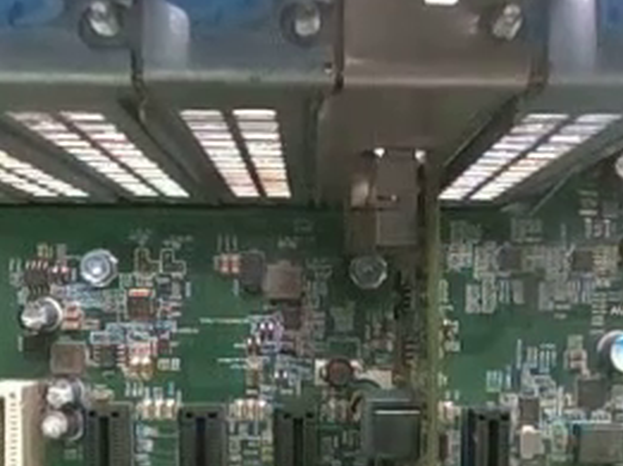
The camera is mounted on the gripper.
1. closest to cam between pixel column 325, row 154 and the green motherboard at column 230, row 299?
pixel column 325, row 154
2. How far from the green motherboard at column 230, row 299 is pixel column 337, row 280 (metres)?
0.024m
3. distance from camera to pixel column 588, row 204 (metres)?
0.207m
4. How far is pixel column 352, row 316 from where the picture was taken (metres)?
0.205m
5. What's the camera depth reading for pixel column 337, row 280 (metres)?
0.206m
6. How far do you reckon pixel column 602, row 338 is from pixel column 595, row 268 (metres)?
0.015m
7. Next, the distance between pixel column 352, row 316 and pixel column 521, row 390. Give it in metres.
0.041m
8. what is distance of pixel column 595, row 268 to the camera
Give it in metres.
0.206m
